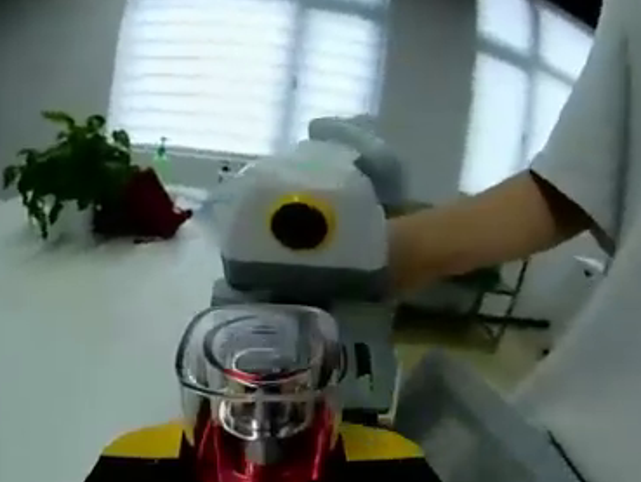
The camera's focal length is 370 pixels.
| closest between the skincare bottle at pixel column 261, row 441 and pixel column 509, row 284 | The skincare bottle at pixel column 261, row 441. |
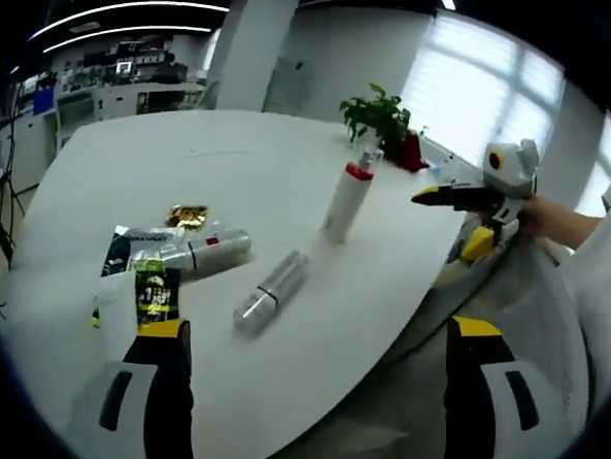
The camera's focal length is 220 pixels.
| closest between the gold packet at pixel column 187, row 216 and the white table at pixel column 140, row 171 | The gold packet. |
